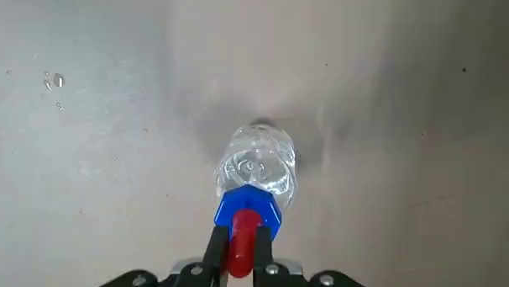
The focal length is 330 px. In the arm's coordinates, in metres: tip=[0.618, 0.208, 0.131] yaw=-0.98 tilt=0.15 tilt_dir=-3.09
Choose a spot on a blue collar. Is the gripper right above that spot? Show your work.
Blue collar: pixel (249, 202)
Going straight down, the gripper lands at: (243, 242)
Gap right in the image ≈ 0.001 m
Gap up in the image ≈ 0.010 m
Image right, in the arm's axes = (cos(yaw), sin(yaw)) = (cos(-0.98), sin(-0.98)) = (0.557, -0.830)
Image up, in the arm's axes = (-sin(yaw), cos(yaw)) = (0.830, 0.557)
Move = gap right × image right + gap up × image up = 0.001 × (0.557, -0.830) + 0.010 × (0.830, 0.557) = (0.009, 0.005) m
Target = tip + move = (0.618, 0.208) + (0.009, 0.005) = (0.627, 0.213) m
Length of the move = √(0.009² + 0.005²) = 0.010 m
Lined up (within 0.02 m)? 0.010 < 0.02, so yes
